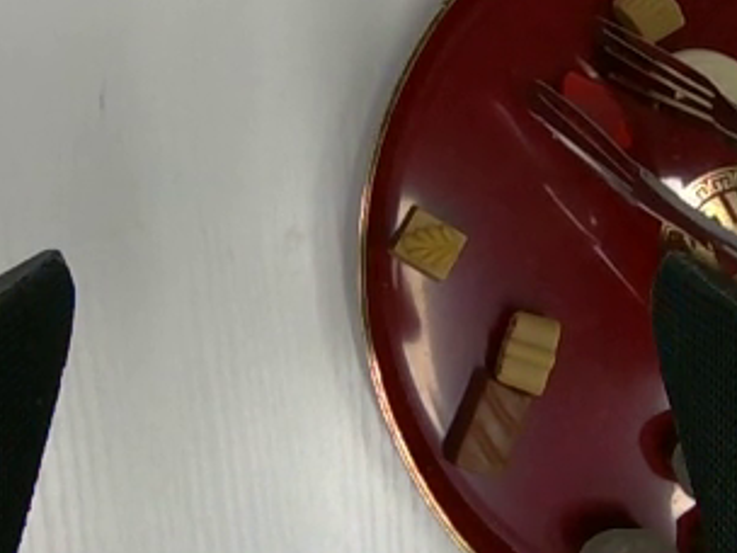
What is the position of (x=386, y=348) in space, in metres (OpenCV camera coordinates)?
(0.007, 0.025, 0.342)

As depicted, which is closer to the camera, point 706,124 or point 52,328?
point 52,328

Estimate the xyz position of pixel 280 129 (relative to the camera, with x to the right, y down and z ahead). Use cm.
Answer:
(-3.2, -5.4, 34.6)

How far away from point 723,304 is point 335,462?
0.247m

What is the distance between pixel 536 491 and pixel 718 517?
236 millimetres

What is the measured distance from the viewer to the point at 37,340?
137 millimetres

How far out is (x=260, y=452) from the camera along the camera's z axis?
351 mm

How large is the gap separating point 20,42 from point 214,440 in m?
0.159

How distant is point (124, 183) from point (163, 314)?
4.9 cm

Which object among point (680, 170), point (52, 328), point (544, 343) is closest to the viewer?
point (52, 328)

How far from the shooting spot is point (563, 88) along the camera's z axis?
0.351 metres

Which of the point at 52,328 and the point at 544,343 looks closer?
the point at 52,328

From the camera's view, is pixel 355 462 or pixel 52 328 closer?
pixel 52 328

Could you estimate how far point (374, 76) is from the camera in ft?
1.142

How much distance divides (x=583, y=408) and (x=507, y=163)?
0.095 m

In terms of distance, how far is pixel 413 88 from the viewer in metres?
0.335

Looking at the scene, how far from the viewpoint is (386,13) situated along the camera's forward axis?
347mm

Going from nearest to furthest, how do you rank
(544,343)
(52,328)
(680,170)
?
(52,328) < (544,343) < (680,170)

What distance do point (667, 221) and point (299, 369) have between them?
0.147 metres

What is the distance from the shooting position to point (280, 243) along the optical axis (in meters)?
0.348

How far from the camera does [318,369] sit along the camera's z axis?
0.352 meters

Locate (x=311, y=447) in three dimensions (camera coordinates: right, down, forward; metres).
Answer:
(-0.020, 0.061, 0.353)

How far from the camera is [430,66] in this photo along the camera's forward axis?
0.340 m
